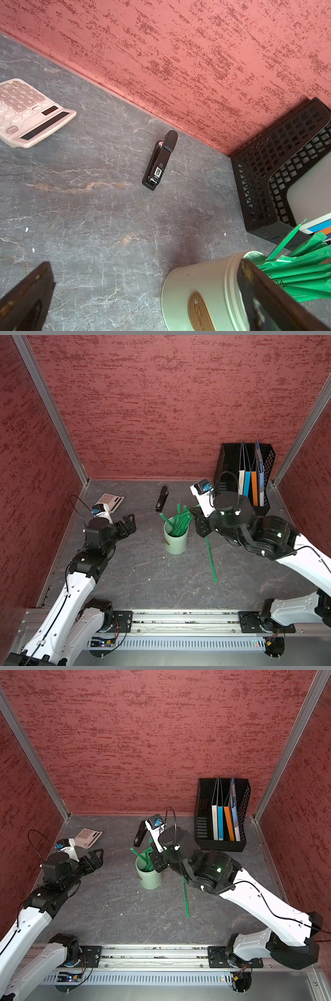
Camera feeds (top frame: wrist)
(1) Given the gripper's current pointing direction, how far ahead of the fingertips is the black stapler at (159, 160)?
Solution: approx. 0.310 meters
(2) Given the gripper's current pointing direction, how far ahead of the fingertips is the pink calculator at (15, 112)?
Solution: approx. 0.260 meters
(3) Given the gripper's current pointing direction, how far ahead of the fingertips is the cup at (197, 295)?
Solution: approx. 0.083 meters
(4) Which horizontal and vertical shift centers the end effector on the cup at (197, 295)?
Solution: right 0.069 meters; down 0.167 meters
(5) Vertical offset of the pink calculator at (15, 112) w.r.t. gripper axis, gripper frame.
Solution: up 0.019 meters
